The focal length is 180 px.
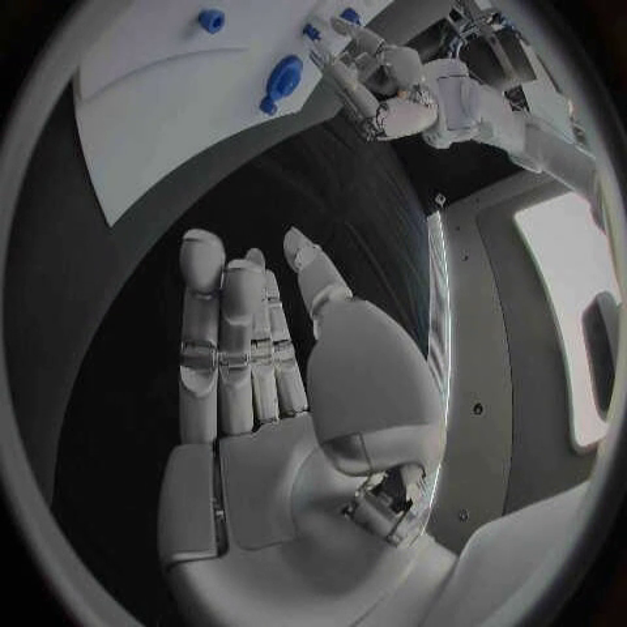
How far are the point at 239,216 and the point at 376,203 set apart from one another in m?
1.100

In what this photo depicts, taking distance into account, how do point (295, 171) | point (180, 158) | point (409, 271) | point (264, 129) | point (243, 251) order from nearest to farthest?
1. point (180, 158)
2. point (264, 129)
3. point (243, 251)
4. point (295, 171)
5. point (409, 271)

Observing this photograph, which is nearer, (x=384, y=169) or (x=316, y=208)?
(x=316, y=208)

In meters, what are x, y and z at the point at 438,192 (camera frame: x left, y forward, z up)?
(-1.839, 1.851, 1.363)

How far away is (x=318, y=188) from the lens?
866 mm

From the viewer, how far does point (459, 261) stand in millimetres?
1518

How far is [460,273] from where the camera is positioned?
4.787 ft

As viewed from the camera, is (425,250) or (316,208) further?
(425,250)

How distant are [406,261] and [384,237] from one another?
0.374 meters

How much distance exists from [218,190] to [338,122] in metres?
1.248

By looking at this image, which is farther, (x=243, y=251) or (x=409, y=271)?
(x=409, y=271)

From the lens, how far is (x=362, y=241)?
1034 mm

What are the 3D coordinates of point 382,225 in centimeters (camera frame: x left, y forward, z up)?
(-56.9, 121.8, 54.1)

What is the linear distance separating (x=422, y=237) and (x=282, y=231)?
196.9 cm

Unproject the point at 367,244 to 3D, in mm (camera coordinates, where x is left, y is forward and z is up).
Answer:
(-383, 1059, 351)

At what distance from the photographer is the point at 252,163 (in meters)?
0.648

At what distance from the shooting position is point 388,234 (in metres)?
1.262

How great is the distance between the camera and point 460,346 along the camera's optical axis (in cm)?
121.9

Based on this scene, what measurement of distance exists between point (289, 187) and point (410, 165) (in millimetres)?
2163

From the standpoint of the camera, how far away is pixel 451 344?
4.268ft

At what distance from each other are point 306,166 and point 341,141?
558 mm

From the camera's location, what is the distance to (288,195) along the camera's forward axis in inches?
29.29

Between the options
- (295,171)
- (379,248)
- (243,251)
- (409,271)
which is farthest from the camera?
(409,271)
